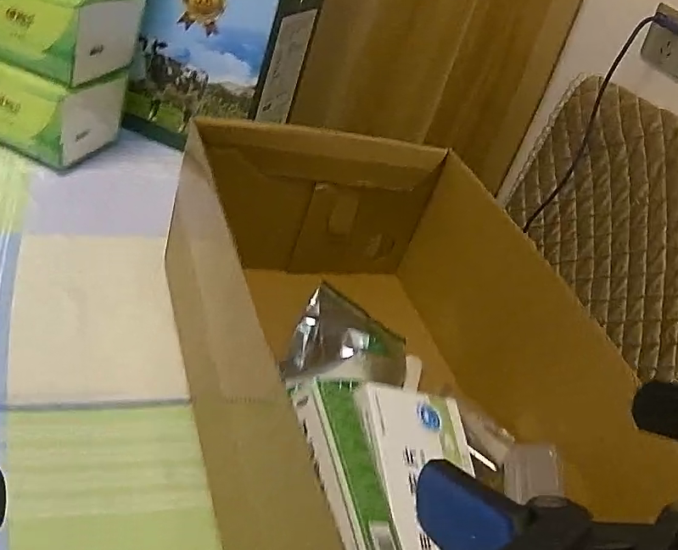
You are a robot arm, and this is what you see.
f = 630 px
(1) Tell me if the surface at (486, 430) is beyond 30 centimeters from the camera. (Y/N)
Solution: Y
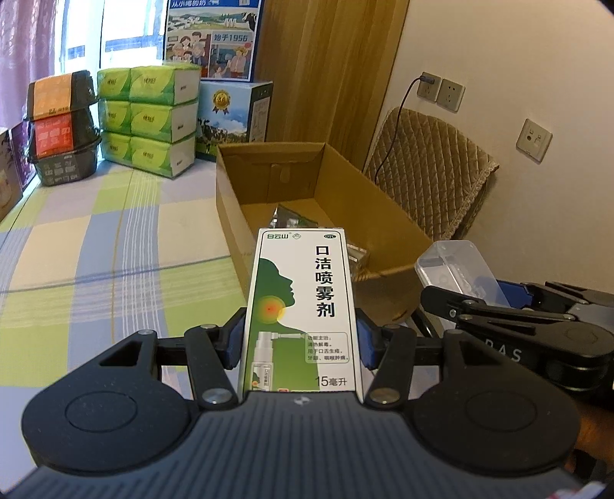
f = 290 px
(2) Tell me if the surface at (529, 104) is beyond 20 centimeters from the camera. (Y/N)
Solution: Y
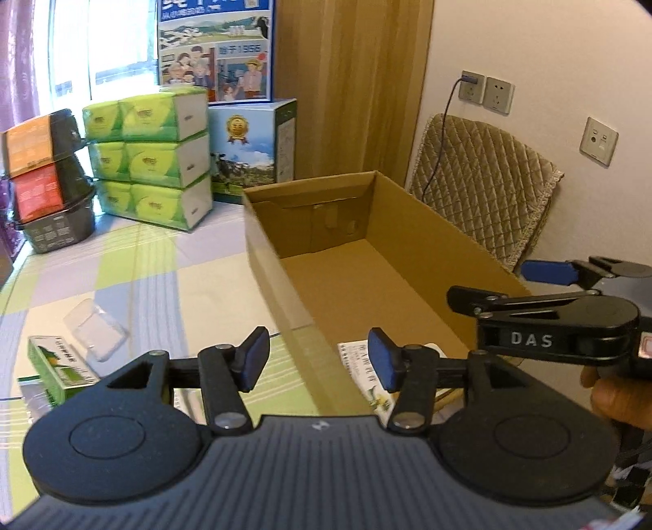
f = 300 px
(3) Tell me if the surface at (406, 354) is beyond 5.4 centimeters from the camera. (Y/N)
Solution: Y
